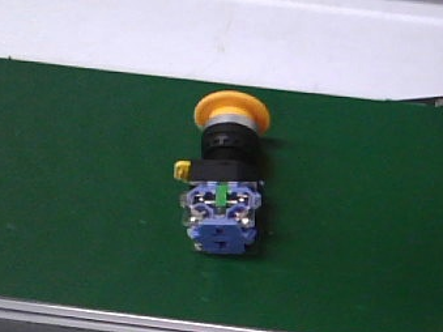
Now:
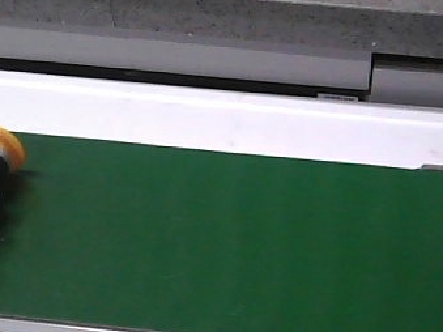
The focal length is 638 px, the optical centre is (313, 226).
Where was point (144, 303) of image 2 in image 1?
[129, 279]
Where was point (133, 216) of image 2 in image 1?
[112, 167]
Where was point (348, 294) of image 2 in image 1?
[351, 267]
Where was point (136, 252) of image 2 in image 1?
[118, 215]
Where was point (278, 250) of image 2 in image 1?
[275, 211]
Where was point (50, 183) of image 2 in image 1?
[15, 124]
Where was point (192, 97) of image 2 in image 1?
out of view
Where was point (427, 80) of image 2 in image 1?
out of view
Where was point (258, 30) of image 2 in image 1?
out of view
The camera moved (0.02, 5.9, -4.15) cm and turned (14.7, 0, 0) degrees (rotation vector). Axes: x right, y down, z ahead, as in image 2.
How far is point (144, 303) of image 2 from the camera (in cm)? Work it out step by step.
Match in image 1: (129, 279)
Lens distortion: small
With the camera's turn undone = (129, 279) rotated by (-14.7, 0, 0) degrees = (119, 451)
Parallax in y = 451 − 303 = 148 px
Pixels from centre = 451 − 226 = 225 px
Depth = (focal length × move down − pixels from centre × move ahead) ÷ parallax = (638 × 5.9 − 225 × (-4.15)) ÷ 148 = (3764.2 − (-933.75)) ÷ 148 = 4697.95 ÷ 148 = 31.7 cm
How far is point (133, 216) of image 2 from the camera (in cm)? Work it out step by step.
Match in image 1: (112, 167)
Lens distortion: small
With the camera's turn undone = (112, 167) rotated by (-14.7, 0, 0) degrees = (110, 332)
Parallax in y = 332 − 216 = 116 px
Pixels from centre = 332 − 226 = 106 px
Depth = (focal length × move down − pixels from centre × move ahead) ÷ parallax = (638 × 5.9 − 106 × (-4.15)) ÷ 116 = (3764.2 − (-439.9)) ÷ 116 = 4204.1 ÷ 116 = 36.2 cm
